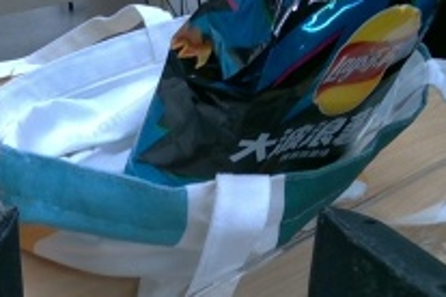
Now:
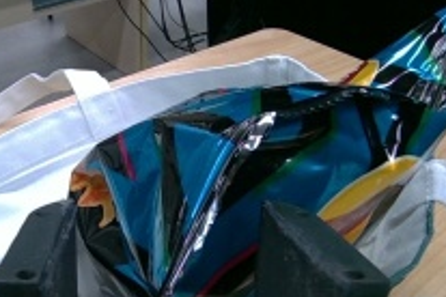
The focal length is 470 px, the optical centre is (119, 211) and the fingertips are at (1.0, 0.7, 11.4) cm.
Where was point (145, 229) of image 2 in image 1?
[247, 33]
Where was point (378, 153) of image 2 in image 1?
[392, 2]
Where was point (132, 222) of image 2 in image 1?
[234, 38]
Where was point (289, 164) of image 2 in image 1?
out of view
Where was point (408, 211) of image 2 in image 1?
[407, 96]
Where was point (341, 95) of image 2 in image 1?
out of view
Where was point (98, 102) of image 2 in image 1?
[161, 29]
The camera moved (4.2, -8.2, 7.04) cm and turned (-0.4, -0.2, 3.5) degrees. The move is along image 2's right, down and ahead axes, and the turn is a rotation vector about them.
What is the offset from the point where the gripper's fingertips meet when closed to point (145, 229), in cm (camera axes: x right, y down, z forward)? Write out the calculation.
Match in image 1: (247, 33)
Lens distortion: small
With the camera's turn undone = (247, 33) rotated by (0.4, 0.2, -3.5) degrees = (238, 22)
Disparity in y = 22 - 229 = -207 px
Pixels from centre = 22 - 211 = -189 px
Depth = (focal length * move down - pixels from centre * move ahead) / disparity = (470 * (-8.2) - (-189) * 7.04) / (-207) = (-3854 - (-1330.56)) / (-207) = -2523.44 / (-207) = 12.2 cm
Right of the camera = (x - centre x) * depth / focal length = (145 - 119) * 12.2 / 470 = 0.7 cm
Down from the camera = (y - centre y) * depth / focal length = (229 - 211) * 12.2 / 470 = 0.5 cm
Offset = (right, down, depth) - fingertips = (0.7, 0.5, 12.2) - (1.0, 0.7, 11.4) = (-0.3, -0.2, 0.8) cm
Between the fingers? maybe
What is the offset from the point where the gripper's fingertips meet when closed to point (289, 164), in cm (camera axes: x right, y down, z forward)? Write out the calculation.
Match in image 1: out of view, so can't triangulate
Depth: about 9.9 cm
Right of the camera = (x - centre x) * depth / focal length = (289 - 119) * 9.9 / 470 = 3.6 cm
Down from the camera = (y - centre y) * depth / focal length = (164 - 211) * 9.9 / 470 = -1.0 cm
Offset = (right, down, depth) - fingertips = (3.6, -1.0, 9.9) - (1.0, 0.7, 11.4) = (2.6, -1.7, -1.5) cm
Between the fingers? no
